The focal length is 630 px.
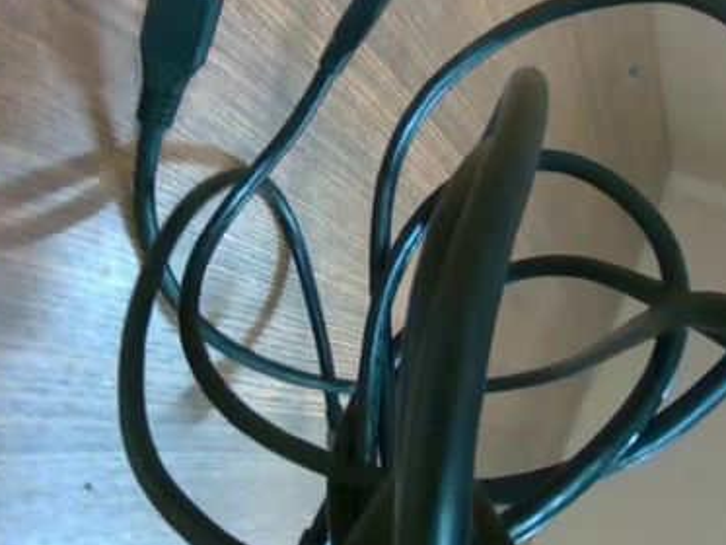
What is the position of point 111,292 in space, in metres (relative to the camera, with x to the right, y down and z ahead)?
(-0.073, 0.006, 0.196)

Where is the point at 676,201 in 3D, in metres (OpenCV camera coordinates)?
(0.437, -0.100, 0.831)

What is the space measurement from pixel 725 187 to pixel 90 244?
84.3cm

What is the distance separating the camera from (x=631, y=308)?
0.884 meters

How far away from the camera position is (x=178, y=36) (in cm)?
16.9

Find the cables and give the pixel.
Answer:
(462,312)

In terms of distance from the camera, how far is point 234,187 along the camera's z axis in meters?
0.208

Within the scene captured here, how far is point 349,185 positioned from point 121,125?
107 millimetres

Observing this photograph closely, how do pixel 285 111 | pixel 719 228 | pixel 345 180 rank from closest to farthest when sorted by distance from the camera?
pixel 285 111
pixel 345 180
pixel 719 228

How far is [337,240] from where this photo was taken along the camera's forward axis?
27.5cm

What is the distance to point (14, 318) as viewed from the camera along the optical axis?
0.572ft

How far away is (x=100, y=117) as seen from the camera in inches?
6.88

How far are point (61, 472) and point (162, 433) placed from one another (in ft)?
0.116

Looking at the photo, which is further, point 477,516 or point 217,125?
point 217,125

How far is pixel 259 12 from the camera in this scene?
0.204 m

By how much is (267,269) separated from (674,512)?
72.2 centimetres

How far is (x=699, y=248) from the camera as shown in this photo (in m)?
0.803

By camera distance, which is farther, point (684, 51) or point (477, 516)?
point (684, 51)
